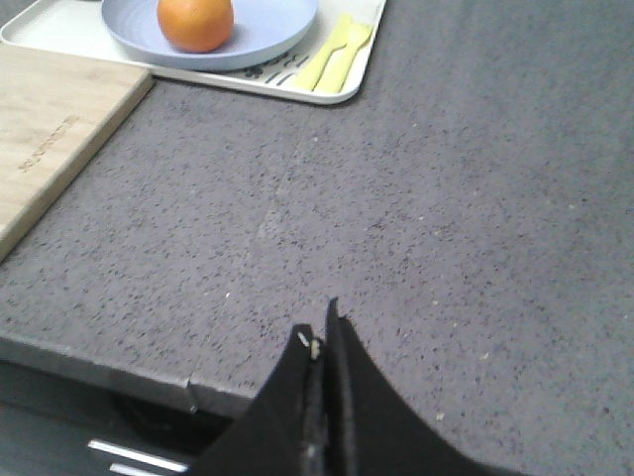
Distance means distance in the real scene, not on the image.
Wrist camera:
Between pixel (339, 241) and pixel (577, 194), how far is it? 7.8in
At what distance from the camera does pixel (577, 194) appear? 15.5in
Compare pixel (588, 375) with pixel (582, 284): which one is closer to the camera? pixel (588, 375)
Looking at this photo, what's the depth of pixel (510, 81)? 19.7in
